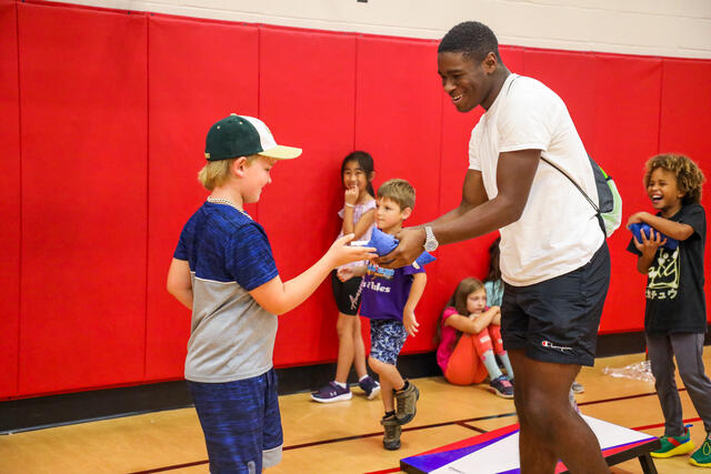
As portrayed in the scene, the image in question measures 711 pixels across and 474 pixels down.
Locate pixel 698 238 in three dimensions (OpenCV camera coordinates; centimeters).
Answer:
(179, 1, 384)

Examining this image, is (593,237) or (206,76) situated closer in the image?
(593,237)

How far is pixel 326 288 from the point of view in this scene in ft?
16.7

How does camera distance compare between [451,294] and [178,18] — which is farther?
[451,294]

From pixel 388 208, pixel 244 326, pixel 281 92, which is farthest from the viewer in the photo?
pixel 281 92

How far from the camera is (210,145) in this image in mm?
2338

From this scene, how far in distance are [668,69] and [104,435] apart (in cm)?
522

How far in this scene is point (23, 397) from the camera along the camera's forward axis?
417 cm

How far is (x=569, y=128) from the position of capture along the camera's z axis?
2.30m

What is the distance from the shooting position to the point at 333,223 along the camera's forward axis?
5.08 meters

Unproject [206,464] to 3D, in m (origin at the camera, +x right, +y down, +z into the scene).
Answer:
(-0.74, 1.12, 3.63)

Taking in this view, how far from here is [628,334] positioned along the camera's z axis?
250 inches

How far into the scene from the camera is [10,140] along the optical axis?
4.05m

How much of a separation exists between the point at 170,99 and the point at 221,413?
2.75 m

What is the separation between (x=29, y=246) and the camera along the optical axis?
413 cm

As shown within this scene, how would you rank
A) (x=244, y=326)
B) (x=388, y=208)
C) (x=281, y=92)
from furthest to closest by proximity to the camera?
(x=281, y=92) → (x=388, y=208) → (x=244, y=326)

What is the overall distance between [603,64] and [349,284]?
2917mm

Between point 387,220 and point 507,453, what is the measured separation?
1316 mm

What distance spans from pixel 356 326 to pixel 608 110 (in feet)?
9.37

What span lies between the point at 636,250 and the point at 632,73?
270 centimetres

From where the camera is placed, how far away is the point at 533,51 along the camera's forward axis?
571 cm

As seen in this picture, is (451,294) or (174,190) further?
(451,294)

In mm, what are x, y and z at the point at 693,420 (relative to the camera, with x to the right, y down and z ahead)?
(2036, 1103, 4430)
